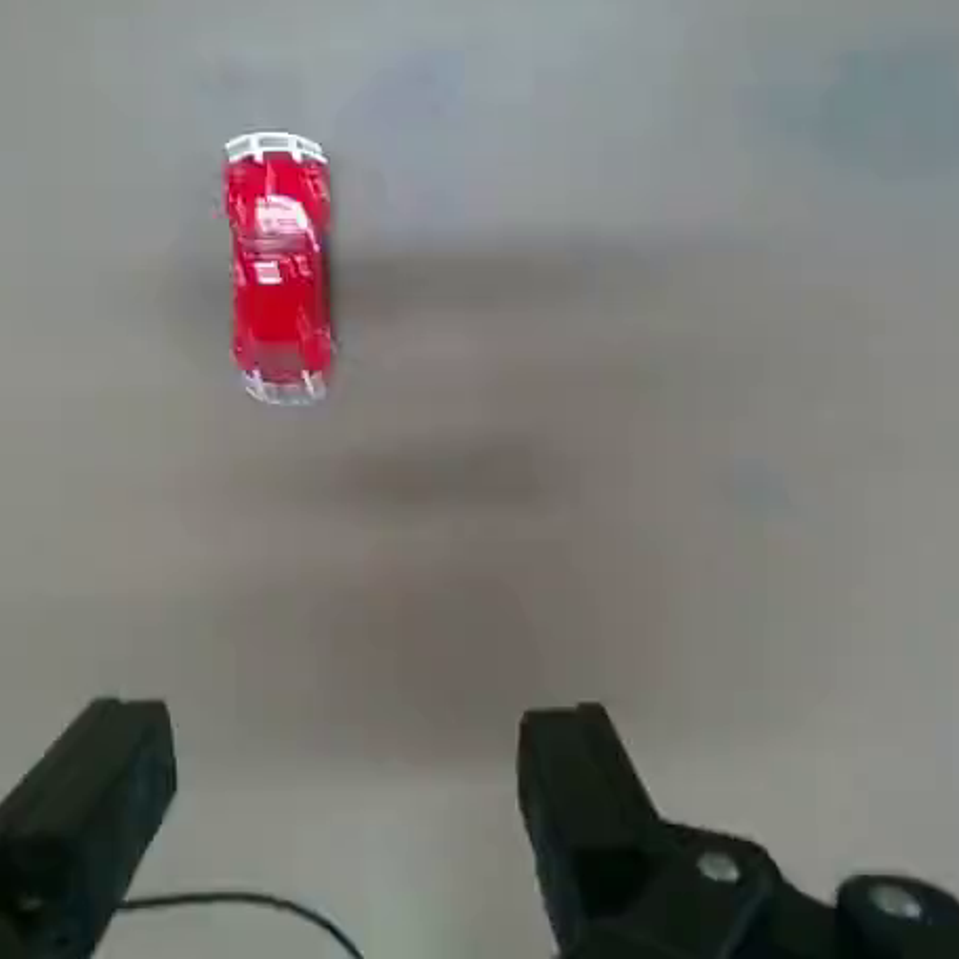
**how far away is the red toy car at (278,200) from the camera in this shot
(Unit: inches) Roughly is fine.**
roughly 14 inches

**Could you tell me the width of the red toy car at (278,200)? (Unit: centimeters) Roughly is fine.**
roughly 4 centimeters

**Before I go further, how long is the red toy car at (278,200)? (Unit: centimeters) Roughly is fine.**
roughly 12 centimeters

